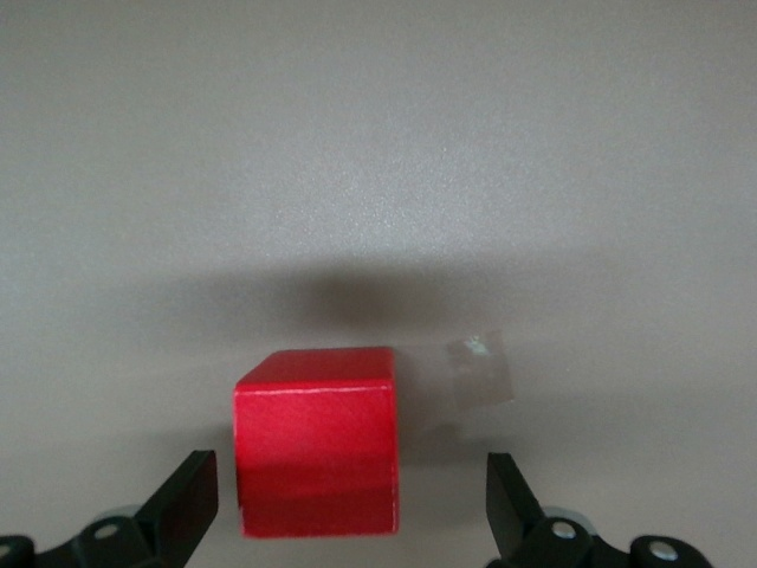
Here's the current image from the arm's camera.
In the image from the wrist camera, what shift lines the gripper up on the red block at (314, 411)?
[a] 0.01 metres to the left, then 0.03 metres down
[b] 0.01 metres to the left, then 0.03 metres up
[b]
